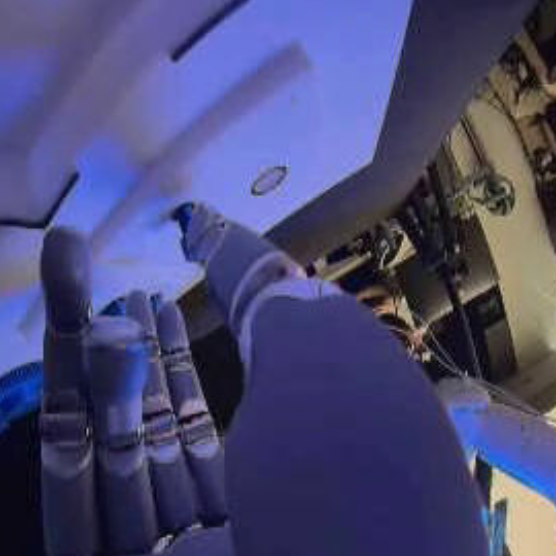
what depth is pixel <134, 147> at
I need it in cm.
About 8.3 cm from the camera.

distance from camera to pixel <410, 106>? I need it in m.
Roughly 0.179 m.

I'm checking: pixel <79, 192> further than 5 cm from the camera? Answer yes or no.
yes

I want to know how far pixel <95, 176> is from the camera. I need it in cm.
I'd estimate 8.1 cm.

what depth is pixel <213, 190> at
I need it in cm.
Approximately 13.5 cm.

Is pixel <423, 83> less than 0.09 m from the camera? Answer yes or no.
no

